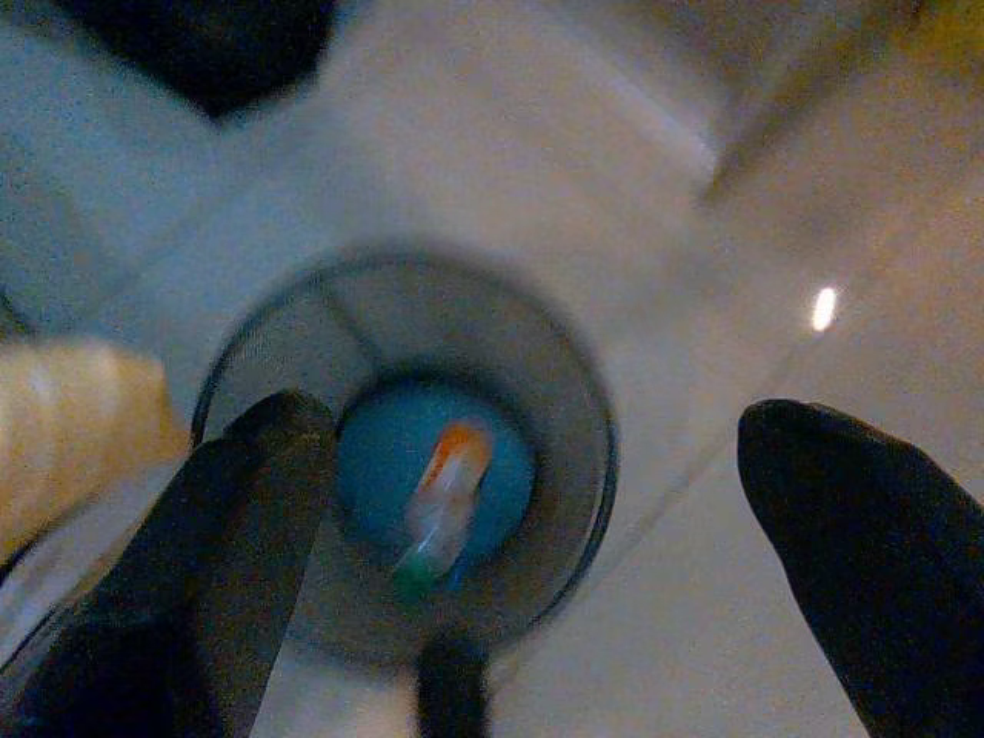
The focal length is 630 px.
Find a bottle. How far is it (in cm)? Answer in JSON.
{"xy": [446, 495], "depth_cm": 54.1}
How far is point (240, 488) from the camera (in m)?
0.069
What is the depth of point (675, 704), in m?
0.556
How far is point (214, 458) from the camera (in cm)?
7.6
